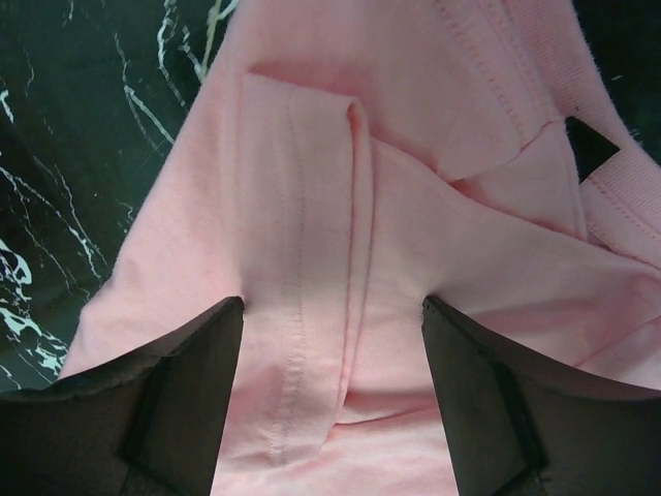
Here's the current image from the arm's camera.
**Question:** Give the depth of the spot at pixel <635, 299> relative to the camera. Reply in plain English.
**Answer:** That's 127 mm.

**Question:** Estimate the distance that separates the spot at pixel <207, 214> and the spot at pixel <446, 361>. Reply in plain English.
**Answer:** Around 95 mm, point to point.

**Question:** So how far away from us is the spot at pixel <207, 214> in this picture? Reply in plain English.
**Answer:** Around 145 mm.

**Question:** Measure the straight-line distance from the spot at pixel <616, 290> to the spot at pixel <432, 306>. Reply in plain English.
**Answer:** That's roughly 57 mm.

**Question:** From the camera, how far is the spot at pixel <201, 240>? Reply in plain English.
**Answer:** I'd say 151 mm.

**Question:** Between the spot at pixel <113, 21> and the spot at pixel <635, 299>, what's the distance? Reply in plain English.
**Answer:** Looks like 191 mm.

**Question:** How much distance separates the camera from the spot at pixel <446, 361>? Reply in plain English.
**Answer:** Looks like 120 mm.

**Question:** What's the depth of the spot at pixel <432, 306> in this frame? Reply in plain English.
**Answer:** Estimated at 135 mm.

